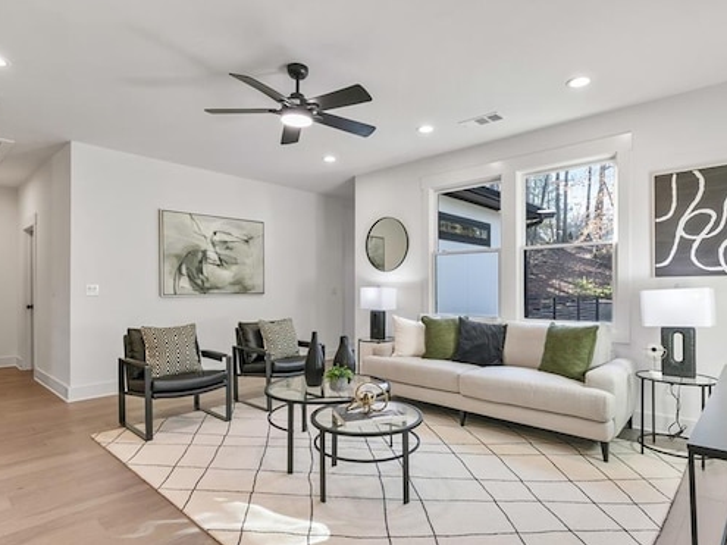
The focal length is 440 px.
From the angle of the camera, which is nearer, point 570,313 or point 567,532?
point 567,532

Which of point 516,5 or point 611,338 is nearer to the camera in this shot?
point 516,5

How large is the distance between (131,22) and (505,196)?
341cm

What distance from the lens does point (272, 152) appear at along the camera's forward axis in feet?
16.3

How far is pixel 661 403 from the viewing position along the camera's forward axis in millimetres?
3418

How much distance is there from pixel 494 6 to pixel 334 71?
114 centimetres

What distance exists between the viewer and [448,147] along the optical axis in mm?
4799

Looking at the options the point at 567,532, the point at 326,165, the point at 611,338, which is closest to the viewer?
the point at 567,532

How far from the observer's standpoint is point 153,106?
3.75 meters

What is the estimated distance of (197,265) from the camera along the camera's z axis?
18.3 feet

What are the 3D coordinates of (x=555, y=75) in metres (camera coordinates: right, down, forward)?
(1.38, -1.40, 3.15)

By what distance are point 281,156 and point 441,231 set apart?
2040 millimetres

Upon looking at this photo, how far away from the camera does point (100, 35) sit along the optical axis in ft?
8.92

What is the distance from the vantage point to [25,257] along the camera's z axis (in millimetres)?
6477

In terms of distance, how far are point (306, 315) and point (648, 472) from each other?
494cm

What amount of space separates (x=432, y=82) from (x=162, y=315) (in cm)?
398

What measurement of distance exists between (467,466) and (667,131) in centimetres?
303

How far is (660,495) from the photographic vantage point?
235 centimetres

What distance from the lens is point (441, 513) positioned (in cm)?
223

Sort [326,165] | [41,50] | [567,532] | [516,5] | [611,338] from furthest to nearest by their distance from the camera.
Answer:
1. [326,165]
2. [611,338]
3. [41,50]
4. [516,5]
5. [567,532]

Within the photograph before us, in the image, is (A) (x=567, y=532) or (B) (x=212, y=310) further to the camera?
(B) (x=212, y=310)

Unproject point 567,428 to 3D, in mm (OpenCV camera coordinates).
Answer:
(1432, 1091, 2992)

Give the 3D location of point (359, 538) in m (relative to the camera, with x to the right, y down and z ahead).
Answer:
(-0.02, 1.24, 2.01)
